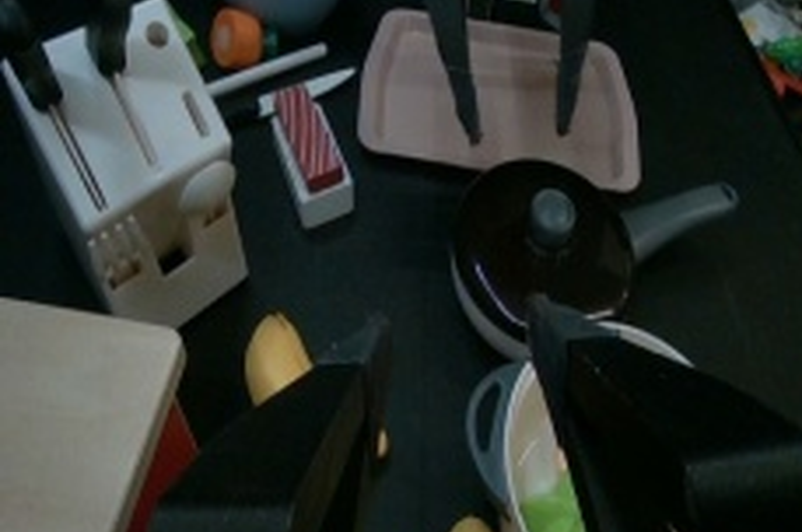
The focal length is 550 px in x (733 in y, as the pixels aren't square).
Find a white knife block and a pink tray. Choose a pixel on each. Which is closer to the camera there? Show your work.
White knife block: at (124, 145), depth ≈ 23.4 cm
Pink tray: at (492, 92), depth ≈ 44.6 cm
Comparison: 23.4 < 44.6
Closer: white knife block
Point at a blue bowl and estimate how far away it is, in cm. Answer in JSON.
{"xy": [278, 5], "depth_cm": 43.3}
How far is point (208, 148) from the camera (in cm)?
24.8
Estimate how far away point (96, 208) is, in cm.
22.5
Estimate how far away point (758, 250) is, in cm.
39.1
